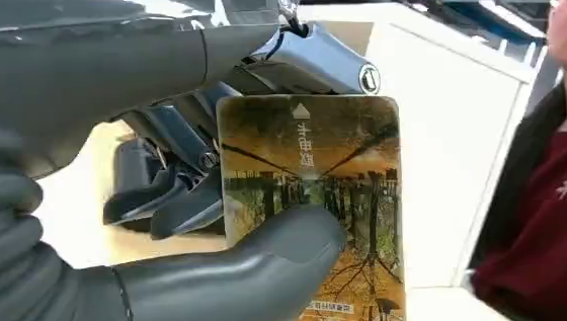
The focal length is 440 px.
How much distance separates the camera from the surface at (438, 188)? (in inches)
Roughly 16.2 in from the viewpoint.
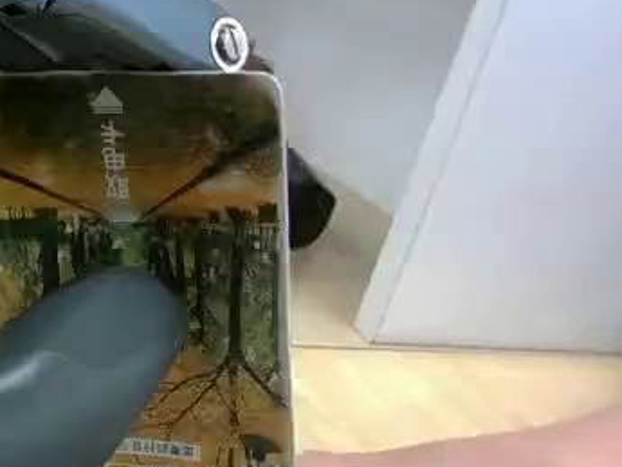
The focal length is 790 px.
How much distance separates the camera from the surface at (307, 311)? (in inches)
Roughly 15.1 in from the viewpoint.
